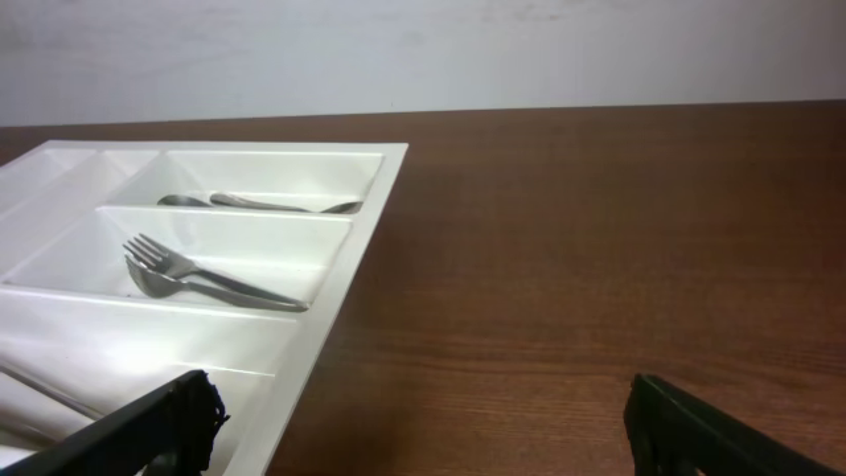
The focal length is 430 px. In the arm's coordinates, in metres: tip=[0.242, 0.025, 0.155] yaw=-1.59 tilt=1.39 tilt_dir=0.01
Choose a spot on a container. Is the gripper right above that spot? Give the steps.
Container: pixel (360, 251)
Going straight down, the gripper lands: below the picture
Gap right in the picture ~ -0.060 m
Gap up in the picture ~ 0.194 m
Picture right, in the arm's axes = (cos(yaw), sin(yaw)) = (cos(-1.59), sin(-1.59)) = (-0.019, -1.000)
Picture up, in the arm's axes = (-sin(yaw), cos(yaw)) = (1.000, -0.019)
Move = gap right * picture right + gap up * picture up = -0.060 * (-0.019, -1.000) + 0.194 * (1.000, -0.019) = (0.195, 0.056) m
New position = tip + move = (0.242, 0.025) + (0.195, 0.056) = (0.437, 0.081) m
Distance to move = sqrt(0.195**2 + 0.056**2) = 0.203 m
Lined up (within 0.02 m)? 0.203 >= 0.02, so no
